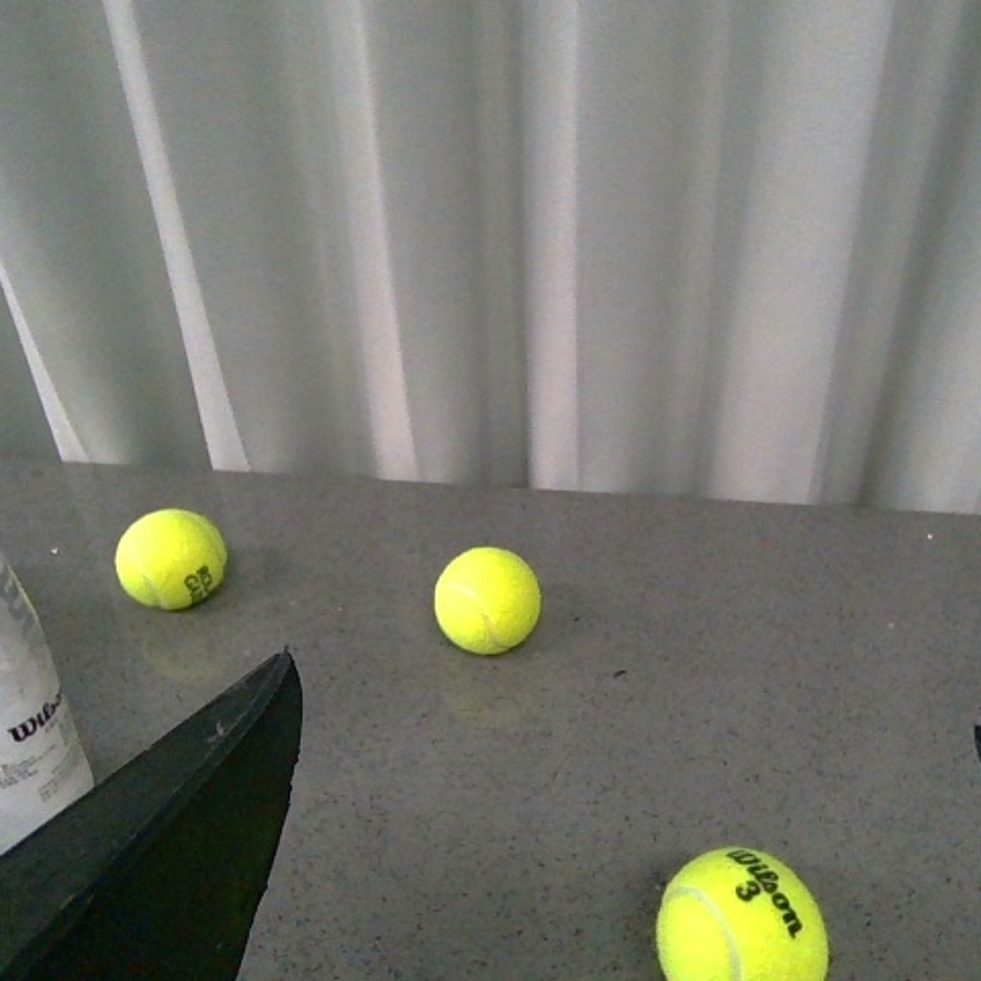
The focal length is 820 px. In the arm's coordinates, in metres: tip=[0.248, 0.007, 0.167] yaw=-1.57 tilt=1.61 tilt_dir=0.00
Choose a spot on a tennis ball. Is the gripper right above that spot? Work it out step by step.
Tennis ball: pixel (742, 922)
Going straight down, the gripper lands: below the image
Offset right in the image ≈ 0.055 m
Offset up in the image ≈ 0.119 m
Image right, in the arm's axes = (cos(yaw), sin(yaw)) = (cos(-1.57), sin(-1.57)) = (0.001, -1.000)
Image up, in the arm's axes = (-sin(yaw), cos(yaw)) = (1.000, 0.001)
Move = offset right · image right + offset up · image up = 0.055 · (0.001, -1.000) + 0.119 · (1.000, 0.001) = (0.119, -0.055) m
Target = tip + move = (0.248, 0.007) + (0.119, -0.055) = (0.367, -0.048) m
Length of the move = √(0.119² + (-0.055)²) = 0.131 m
Lined up (within 0.02 m)? 0.131 ≥ 0.02, so no
